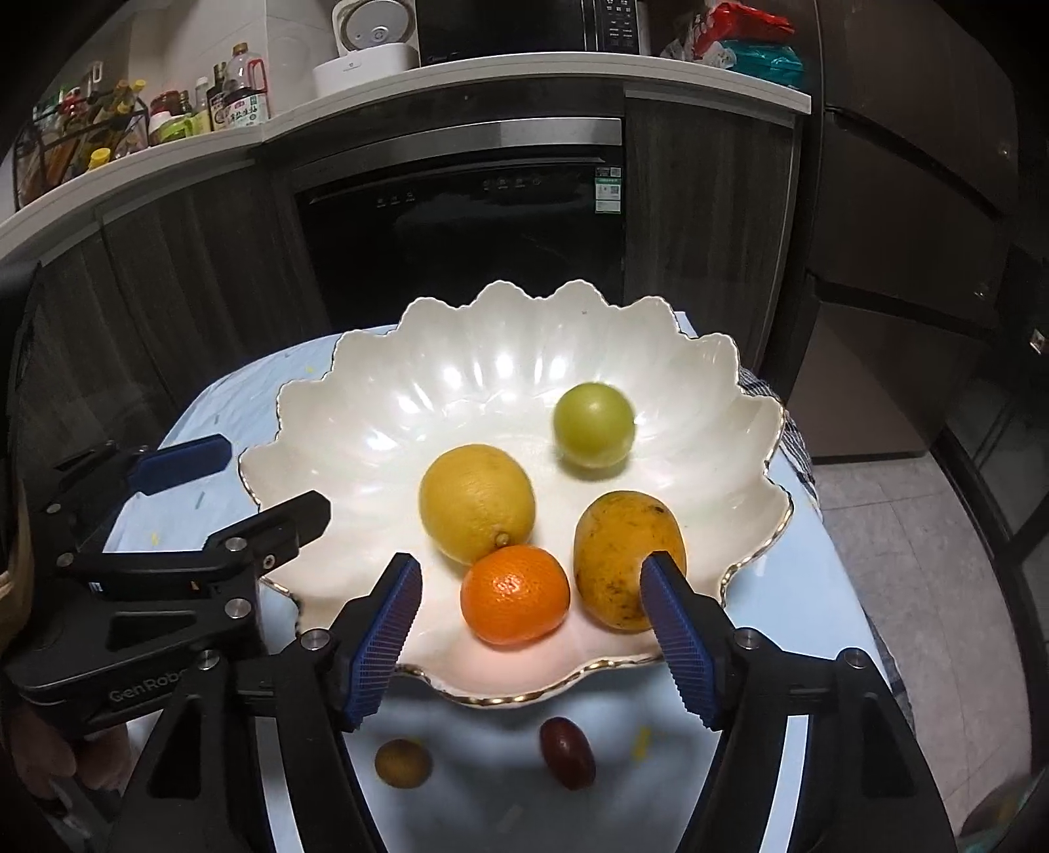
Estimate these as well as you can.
What's the minimum gripper opening that fits around the green fruit at (591, 416)?
roughly 4.4 centimeters

Along the viewing direction, how far away is the scalloped white bowl at (482, 371)?
Maybe 30.0 centimeters.

When you look at this photo, can you tell me which of the two, the mandarin at (515, 594) or the green fruit at (591, 416), is positioned farther away from the camera that took it?
I think the green fruit.

